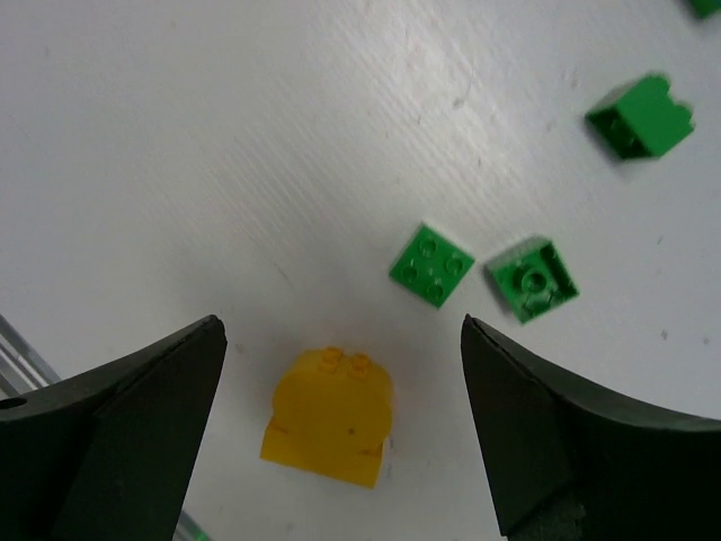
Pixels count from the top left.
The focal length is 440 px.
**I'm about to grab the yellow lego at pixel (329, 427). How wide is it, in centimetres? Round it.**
approx. 6 cm

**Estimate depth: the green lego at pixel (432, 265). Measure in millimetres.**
approx. 220 mm

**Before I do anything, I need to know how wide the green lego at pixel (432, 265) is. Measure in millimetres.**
approx. 31 mm

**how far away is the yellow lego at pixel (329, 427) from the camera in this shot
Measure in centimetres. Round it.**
approx. 23 cm

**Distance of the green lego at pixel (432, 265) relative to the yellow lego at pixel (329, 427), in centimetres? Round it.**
approx. 10 cm

